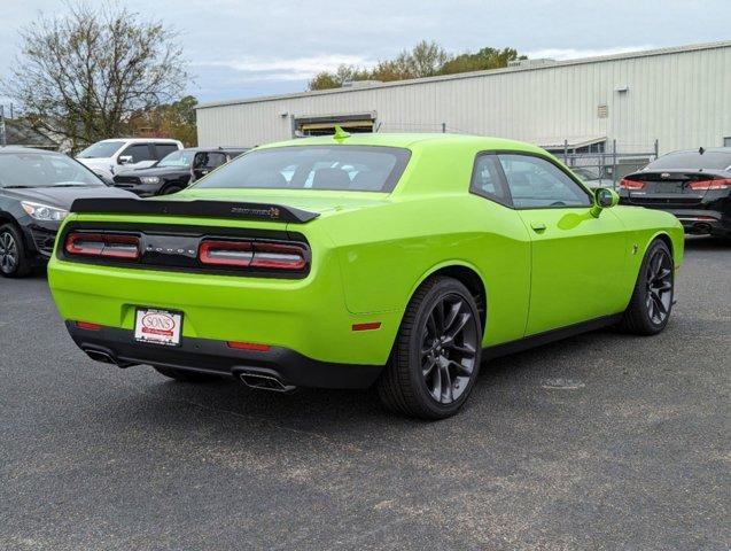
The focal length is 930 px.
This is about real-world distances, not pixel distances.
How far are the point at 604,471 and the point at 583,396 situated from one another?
1.24 metres

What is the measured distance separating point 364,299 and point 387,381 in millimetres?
570

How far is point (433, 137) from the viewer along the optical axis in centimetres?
539

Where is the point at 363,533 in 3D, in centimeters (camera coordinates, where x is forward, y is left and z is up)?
(331, 1, -92)

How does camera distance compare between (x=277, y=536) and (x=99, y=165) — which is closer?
(x=277, y=536)

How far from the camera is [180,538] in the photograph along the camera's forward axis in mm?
3283

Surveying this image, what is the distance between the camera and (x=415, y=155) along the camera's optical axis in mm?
5008

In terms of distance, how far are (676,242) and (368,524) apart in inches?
178

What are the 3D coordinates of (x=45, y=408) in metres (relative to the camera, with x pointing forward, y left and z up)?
(5.02, 1.72, -0.71)

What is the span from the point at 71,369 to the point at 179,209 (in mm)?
2113

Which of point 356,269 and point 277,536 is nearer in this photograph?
point 277,536

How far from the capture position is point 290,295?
12.9 feet

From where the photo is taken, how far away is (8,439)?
448 centimetres

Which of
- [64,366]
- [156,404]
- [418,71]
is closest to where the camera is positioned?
[156,404]

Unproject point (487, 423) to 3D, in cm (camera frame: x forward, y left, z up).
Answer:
(465, -61, -73)

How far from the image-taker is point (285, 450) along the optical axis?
14.0 feet

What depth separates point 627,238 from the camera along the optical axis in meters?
6.29

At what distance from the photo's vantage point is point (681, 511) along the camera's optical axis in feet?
11.4

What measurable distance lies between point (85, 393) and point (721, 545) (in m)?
3.53

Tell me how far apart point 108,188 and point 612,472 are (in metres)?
8.59

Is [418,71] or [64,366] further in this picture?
[418,71]

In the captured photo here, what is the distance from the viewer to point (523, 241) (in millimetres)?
5234

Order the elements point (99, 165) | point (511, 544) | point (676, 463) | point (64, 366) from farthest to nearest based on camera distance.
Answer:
point (99, 165) → point (64, 366) → point (676, 463) → point (511, 544)
